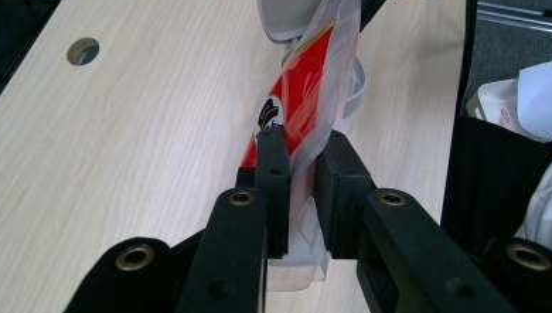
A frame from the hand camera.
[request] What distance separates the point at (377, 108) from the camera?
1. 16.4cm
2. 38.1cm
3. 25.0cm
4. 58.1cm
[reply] 2
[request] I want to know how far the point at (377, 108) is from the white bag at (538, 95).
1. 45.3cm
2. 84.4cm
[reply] 2
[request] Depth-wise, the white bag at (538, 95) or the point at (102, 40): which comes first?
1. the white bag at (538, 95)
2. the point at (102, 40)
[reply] 2
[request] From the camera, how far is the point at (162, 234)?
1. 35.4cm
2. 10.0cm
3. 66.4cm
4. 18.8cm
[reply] 1
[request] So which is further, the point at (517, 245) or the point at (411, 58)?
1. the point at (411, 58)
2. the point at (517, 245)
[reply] 1
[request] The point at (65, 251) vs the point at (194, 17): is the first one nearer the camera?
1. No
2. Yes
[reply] 2
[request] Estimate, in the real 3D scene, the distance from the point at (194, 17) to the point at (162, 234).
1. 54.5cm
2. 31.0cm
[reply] 2
